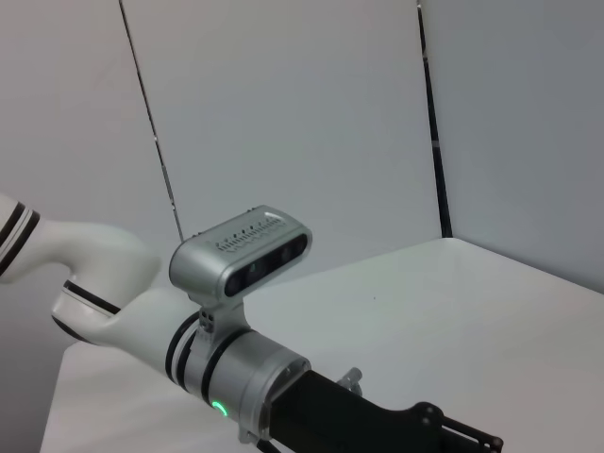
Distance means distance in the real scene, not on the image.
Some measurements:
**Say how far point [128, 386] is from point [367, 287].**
approx. 33.5 cm

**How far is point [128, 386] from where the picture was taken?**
approx. 63.3 cm

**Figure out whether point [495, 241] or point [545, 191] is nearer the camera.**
point [545, 191]

